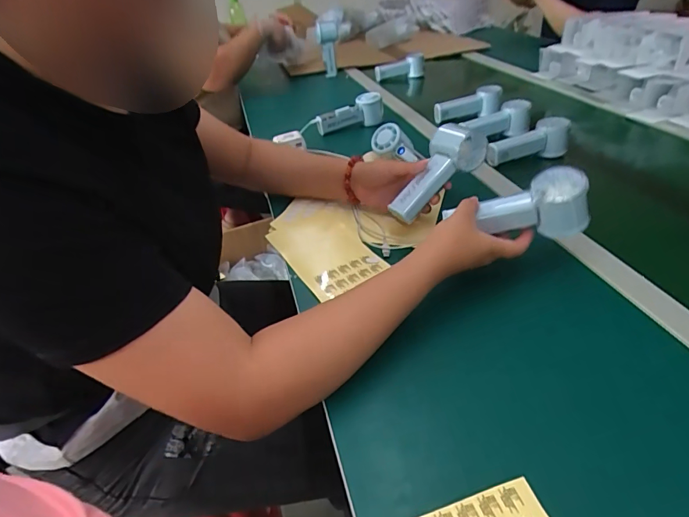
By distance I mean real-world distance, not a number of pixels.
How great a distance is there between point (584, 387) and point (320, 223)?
39.8 cm

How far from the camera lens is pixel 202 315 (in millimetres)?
339

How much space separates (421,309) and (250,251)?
3.196ft

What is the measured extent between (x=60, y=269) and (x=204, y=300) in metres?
0.105

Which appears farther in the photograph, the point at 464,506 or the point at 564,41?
the point at 564,41

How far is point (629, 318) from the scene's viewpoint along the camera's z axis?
416 millimetres

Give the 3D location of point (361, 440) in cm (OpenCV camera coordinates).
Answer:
(1.4, 15.2, 34.5)

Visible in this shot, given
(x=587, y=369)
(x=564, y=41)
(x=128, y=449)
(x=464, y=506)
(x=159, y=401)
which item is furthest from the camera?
(x=564, y=41)

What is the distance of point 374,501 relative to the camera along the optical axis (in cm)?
31.3

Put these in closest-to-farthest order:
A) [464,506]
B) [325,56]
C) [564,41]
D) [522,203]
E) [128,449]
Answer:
[464,506] → [522,203] → [128,449] → [564,41] → [325,56]

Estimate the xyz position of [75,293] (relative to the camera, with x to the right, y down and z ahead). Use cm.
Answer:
(-19.0, 2.5, 29.4)

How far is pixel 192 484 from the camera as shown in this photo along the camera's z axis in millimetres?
515

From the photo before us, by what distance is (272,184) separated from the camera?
0.685 meters

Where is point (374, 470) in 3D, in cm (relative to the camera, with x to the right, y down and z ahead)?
(2.4, 16.9, 33.0)

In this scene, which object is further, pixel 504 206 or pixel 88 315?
pixel 504 206

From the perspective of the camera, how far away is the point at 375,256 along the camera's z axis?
1.791 feet

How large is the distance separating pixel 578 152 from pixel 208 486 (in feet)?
3.842

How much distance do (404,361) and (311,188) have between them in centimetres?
38.2

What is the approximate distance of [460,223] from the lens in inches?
16.81

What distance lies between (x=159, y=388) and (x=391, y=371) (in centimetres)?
20.0

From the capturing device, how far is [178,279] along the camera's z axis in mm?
343

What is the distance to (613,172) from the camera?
3.576ft

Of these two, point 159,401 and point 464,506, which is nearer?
point 464,506
